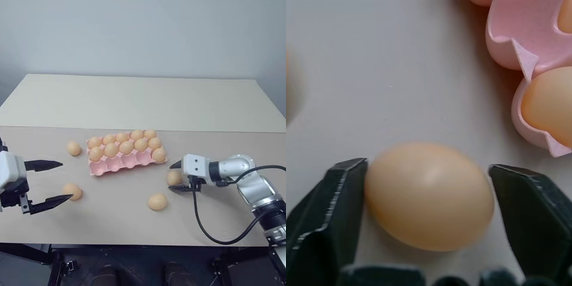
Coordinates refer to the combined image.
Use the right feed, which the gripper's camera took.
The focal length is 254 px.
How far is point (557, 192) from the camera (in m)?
0.07
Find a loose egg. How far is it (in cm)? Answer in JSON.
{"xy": [428, 196], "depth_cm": 7.8}
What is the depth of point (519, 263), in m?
0.08
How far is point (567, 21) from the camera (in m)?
0.12
